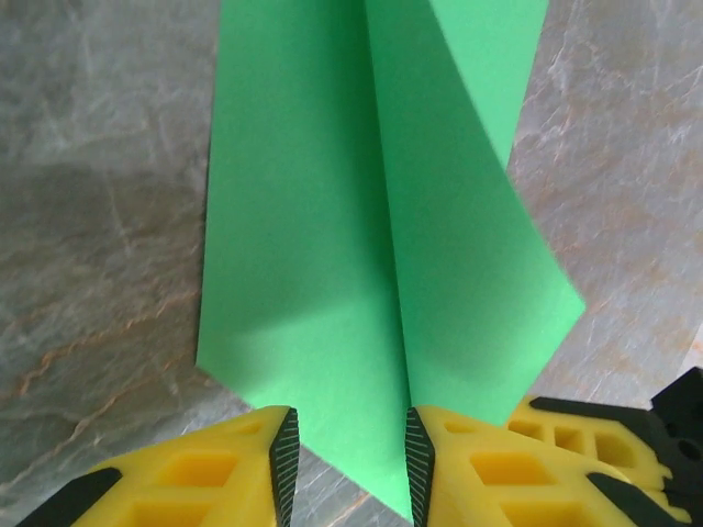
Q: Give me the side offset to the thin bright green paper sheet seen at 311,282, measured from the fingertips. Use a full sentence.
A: The arm's lateral step to align the jaws with the thin bright green paper sheet seen at 311,282 is 0.01 m left.
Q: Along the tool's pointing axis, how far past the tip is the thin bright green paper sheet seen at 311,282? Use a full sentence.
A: Along the gripper's pointing direction, the thin bright green paper sheet seen at 311,282 lies ahead of the fingertips by 0.02 m.
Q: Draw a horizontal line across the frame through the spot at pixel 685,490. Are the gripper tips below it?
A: No.
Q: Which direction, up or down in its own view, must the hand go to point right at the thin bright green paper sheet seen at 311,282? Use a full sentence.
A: Per the wrist feed, pointing the jaws at the thin bright green paper sheet seen at 311,282 needs a move up.
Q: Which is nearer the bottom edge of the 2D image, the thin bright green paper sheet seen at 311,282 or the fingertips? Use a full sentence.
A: The fingertips are closer to the bottom edge than the thin bright green paper sheet seen at 311,282.
